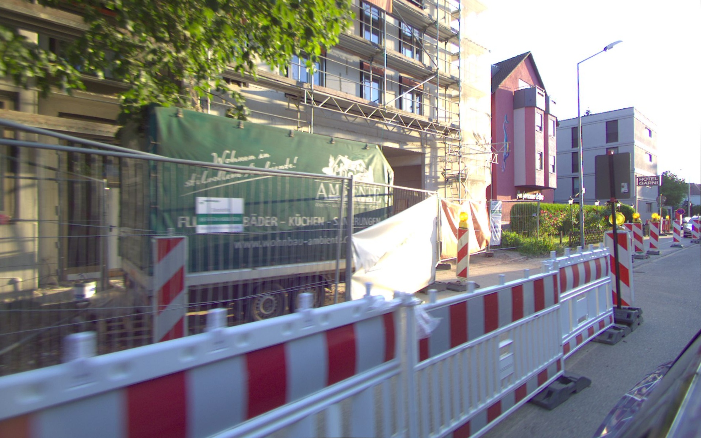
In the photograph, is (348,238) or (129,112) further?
(348,238)

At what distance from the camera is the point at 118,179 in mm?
2692

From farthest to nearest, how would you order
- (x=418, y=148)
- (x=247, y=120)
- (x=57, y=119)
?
(x=418, y=148), (x=57, y=119), (x=247, y=120)

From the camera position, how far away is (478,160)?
16514 millimetres

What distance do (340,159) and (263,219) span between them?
1.54m

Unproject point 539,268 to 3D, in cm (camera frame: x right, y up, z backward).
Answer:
(533, -144, -1000)

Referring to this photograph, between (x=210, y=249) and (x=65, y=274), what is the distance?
22.2ft

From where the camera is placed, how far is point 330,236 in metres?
5.39

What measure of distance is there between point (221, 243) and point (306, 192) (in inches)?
53.4

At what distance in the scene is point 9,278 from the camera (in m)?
7.29

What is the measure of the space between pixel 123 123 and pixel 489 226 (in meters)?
11.7

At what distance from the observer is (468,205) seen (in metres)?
11.8

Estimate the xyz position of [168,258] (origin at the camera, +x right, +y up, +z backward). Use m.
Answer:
(-1.72, -0.41, -3.53)

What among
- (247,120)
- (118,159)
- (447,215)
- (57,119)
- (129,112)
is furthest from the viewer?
(447,215)

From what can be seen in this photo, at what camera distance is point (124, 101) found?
154 inches

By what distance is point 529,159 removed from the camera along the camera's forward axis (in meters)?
26.3

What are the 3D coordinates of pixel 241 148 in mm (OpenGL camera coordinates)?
(-1281, 782, -4452)

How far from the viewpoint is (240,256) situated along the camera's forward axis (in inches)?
176

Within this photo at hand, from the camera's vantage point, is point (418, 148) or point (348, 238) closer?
point (348, 238)

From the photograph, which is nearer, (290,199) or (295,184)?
(290,199)

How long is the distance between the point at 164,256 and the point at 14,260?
678 cm

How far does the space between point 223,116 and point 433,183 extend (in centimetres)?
1309

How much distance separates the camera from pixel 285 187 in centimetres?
483
